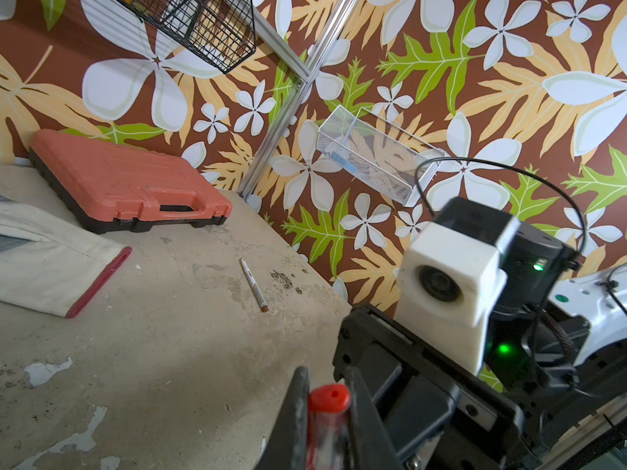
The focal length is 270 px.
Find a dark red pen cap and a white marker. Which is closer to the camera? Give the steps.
Dark red pen cap: pixel (331, 397), depth ~ 7.7 cm
White marker: pixel (249, 277), depth ~ 51.0 cm
Depths: 7.7 < 51.0
Closer: dark red pen cap
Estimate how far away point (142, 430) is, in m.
0.241
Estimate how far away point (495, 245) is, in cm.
10.4
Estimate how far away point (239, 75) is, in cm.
62.4
